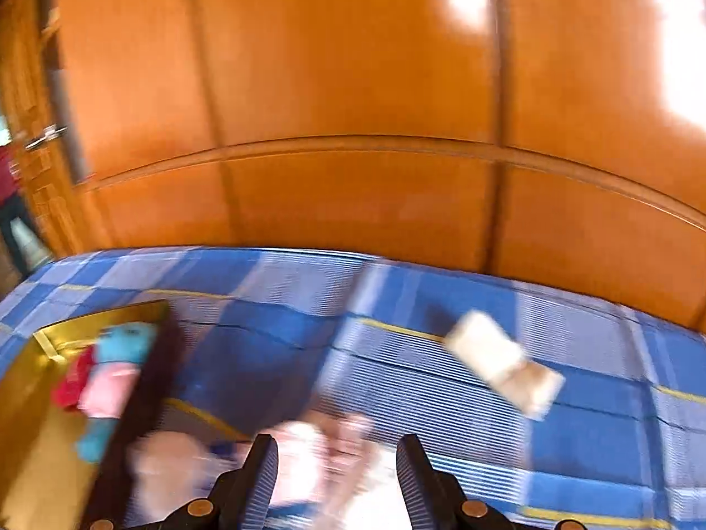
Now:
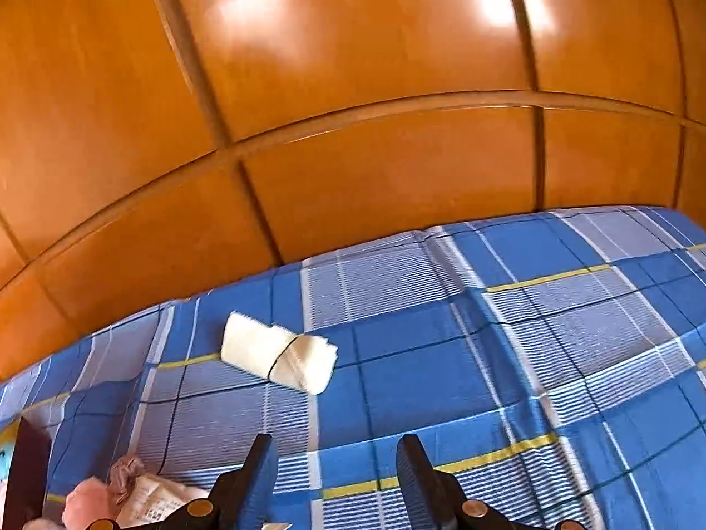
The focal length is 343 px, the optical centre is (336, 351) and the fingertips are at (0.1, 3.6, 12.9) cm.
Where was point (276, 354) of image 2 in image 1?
[506, 367]
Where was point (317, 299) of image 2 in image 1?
[534, 330]
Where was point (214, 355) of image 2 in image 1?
[434, 337]
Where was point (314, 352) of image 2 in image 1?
[546, 382]
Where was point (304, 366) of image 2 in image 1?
[534, 390]
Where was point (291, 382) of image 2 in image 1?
[514, 399]
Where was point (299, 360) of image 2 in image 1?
[531, 383]
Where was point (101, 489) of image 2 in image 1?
[322, 440]
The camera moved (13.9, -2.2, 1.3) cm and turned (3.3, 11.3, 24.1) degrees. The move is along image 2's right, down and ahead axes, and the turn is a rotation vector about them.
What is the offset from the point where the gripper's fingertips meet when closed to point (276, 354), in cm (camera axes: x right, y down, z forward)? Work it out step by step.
Match in image 1: (506, 367)
Lens distortion: too large to triangulate
Depth ≈ 28.0 cm
Right of the camera = (x − centre x) × depth / focal length = (276 − 336) × 28.0 / 343 = -4.9 cm
Down from the camera = (y − centre y) × depth / focal length = (354 − 351) × 28.0 / 343 = 0.2 cm
Offset = (right, down, depth) − fingertips = (-4.9, 0.2, 28.0) − (0.1, 3.6, 12.9) = (-5.0, -3.4, 15.1) cm
Between the fingers? no
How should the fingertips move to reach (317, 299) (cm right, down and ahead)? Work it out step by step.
Match in image 1: (534, 330)
Lens distortion: too large to triangulate
Depth ≈ 34.7 cm
Right of the camera = (x − centre x) × depth / focal length = (317 − 336) × 34.7 / 343 = -1.9 cm
Down from the camera = (y − centre y) × depth / focal length = (299 − 351) × 34.7 / 343 = -5.3 cm
Offset = (right, down, depth) − fingertips = (-1.9, -5.3, 34.7) − (0.1, 3.6, 12.9) = (-2.0, -8.9, 21.8) cm
Between the fingers? no
